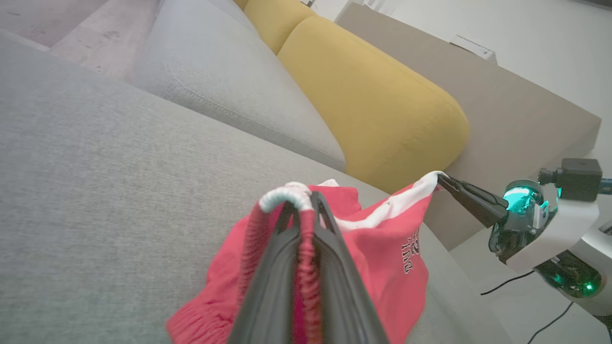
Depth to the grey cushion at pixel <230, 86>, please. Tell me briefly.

It's 19.8 inches away.

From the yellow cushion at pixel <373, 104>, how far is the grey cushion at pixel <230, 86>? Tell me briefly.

Best guess: 19.8 inches.

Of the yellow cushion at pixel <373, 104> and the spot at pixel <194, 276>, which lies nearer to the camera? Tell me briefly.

The spot at pixel <194, 276> is closer to the camera.

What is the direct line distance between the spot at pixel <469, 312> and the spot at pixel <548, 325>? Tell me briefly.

Around 27.7 inches, point to point.

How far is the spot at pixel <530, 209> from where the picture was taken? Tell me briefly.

Roughly 9.6 inches from the viewpoint.

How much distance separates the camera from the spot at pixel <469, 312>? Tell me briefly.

It's 15.4 inches away.

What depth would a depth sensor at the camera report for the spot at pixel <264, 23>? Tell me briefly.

Approximately 67.2 inches.

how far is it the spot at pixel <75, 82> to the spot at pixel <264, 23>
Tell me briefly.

Roughly 73.4 inches in a straight line.

